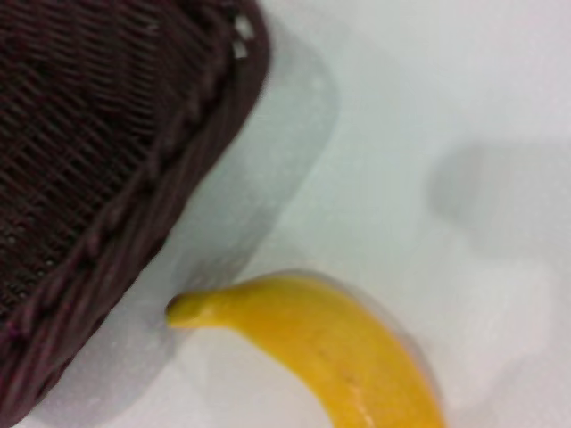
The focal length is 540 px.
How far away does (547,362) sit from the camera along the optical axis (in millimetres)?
225

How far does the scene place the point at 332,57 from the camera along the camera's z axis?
0.854 ft

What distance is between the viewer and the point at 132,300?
9.45 inches

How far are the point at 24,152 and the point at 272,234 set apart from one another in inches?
4.73

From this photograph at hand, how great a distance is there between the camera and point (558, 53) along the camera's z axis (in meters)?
0.25

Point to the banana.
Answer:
(330, 343)

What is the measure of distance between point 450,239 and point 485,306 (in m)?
0.03

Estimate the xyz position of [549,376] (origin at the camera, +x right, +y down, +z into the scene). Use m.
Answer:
(0.106, 0.066, 0.224)

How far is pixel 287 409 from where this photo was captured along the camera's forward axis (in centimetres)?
22.6

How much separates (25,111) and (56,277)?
151 millimetres

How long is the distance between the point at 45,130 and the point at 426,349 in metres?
0.20

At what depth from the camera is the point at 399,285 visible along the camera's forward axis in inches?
9.27

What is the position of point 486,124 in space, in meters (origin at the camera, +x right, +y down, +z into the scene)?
(0.089, -0.042, 0.248)

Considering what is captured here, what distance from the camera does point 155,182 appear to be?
0.14 metres

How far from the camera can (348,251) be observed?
0.24 metres
